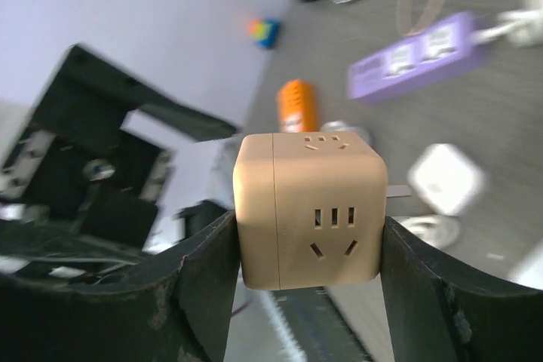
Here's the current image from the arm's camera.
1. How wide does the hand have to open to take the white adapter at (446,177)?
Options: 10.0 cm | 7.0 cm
7.0 cm
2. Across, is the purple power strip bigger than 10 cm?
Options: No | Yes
No
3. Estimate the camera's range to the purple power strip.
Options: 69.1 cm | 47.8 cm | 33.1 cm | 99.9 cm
33.1 cm
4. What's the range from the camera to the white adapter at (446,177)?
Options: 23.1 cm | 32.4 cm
32.4 cm
